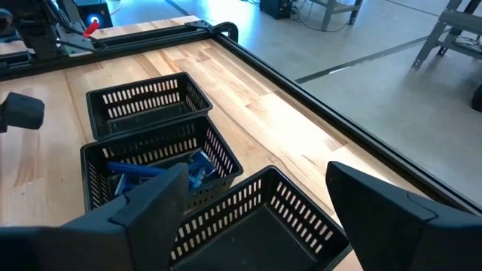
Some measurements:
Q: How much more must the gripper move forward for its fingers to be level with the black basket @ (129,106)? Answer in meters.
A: around 0.288 metres
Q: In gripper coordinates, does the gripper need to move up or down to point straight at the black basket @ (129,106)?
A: down
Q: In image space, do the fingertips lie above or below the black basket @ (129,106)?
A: below
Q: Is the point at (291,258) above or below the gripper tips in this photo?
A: below
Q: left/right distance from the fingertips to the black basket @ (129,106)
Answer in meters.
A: 0.188 metres left
